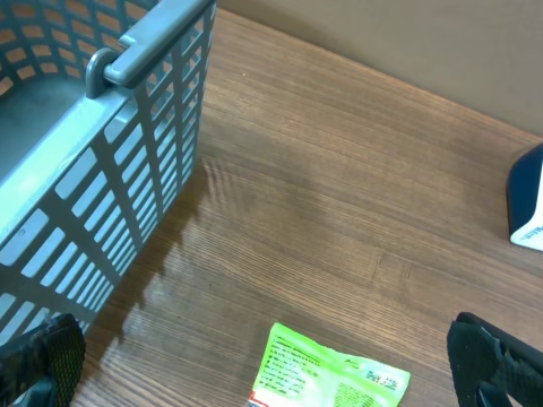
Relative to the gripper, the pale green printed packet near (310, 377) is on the right.
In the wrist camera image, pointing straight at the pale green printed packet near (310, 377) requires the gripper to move down.
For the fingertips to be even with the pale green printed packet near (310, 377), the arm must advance 16.6 centimeters.
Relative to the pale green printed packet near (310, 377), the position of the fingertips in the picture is higher.
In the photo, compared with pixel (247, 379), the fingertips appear higher.
